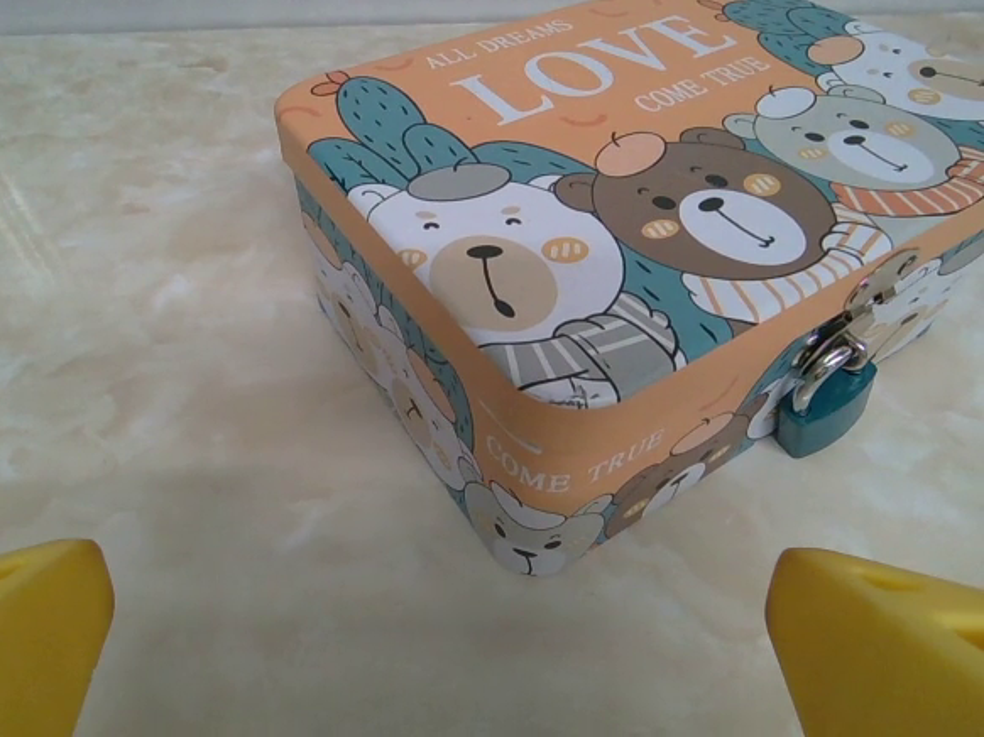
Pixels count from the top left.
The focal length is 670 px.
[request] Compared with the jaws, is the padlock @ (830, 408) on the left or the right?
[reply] Right.
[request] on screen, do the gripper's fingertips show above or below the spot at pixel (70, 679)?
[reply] In the photo, the gripper's fingertips are above the spot at pixel (70, 679).
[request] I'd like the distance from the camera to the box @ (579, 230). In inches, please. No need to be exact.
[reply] Somewhere near 5 inches.
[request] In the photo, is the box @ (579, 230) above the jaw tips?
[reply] Yes.
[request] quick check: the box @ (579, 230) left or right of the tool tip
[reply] Hmm, right.
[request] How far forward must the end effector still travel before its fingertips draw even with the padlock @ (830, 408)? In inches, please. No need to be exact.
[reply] Roughly 3 inches.
